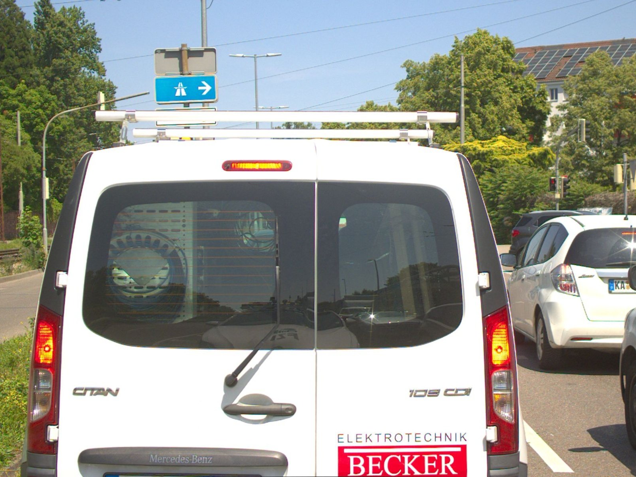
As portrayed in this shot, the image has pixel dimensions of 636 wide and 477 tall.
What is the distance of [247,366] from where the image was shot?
438 cm

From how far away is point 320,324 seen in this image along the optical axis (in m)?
4.37

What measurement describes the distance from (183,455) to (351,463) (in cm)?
55

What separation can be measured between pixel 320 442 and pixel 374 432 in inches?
7.0

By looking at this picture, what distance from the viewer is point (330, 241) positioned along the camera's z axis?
4379mm

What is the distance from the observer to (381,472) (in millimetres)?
4398

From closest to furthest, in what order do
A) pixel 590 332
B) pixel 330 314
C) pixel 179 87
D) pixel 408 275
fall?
pixel 330 314
pixel 408 275
pixel 590 332
pixel 179 87

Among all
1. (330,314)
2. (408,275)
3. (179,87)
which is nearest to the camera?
(330,314)

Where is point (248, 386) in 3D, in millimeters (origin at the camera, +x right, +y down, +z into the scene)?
(-221, 467, 4314)

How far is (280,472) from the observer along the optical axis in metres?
4.41

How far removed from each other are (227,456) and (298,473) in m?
0.23

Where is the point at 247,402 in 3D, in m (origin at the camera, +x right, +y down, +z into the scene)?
(-0.23, 0.53, 4.40)

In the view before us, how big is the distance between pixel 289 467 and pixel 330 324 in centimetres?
47

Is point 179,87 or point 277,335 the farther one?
point 179,87

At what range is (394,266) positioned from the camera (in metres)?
5.17

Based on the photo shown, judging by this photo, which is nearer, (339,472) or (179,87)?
(339,472)

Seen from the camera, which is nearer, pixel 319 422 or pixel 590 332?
pixel 319 422

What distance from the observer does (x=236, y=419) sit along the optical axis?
4368mm

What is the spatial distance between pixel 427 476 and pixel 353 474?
0.78 ft

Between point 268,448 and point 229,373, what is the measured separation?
0.28 metres

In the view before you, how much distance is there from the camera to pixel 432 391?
4.44 metres

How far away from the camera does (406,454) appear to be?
4.41 m

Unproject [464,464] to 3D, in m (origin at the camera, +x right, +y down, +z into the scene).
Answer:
(0.48, 0.73, 4.42)
